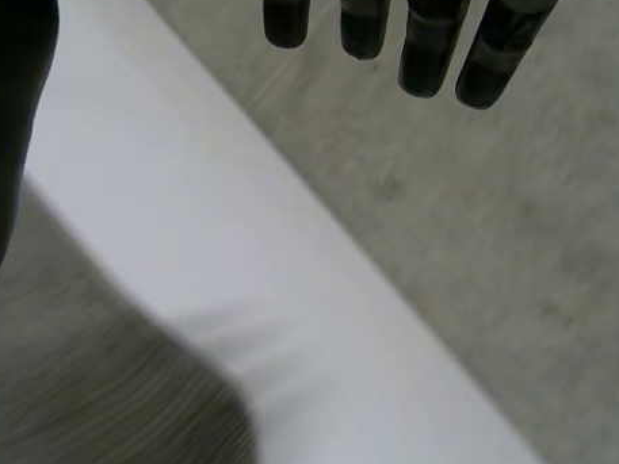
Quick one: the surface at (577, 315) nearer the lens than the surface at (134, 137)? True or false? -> false
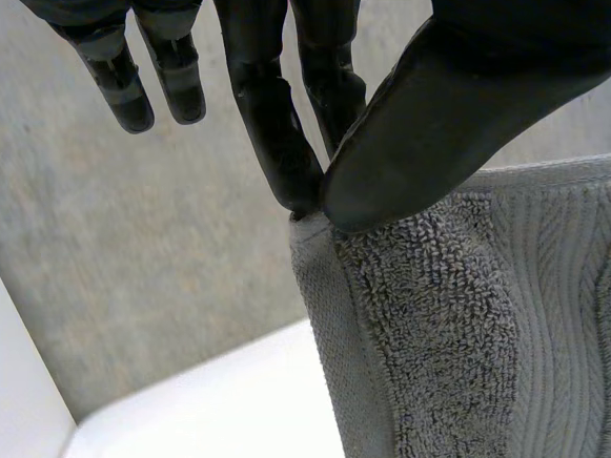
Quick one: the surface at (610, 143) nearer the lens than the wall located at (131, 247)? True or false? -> false
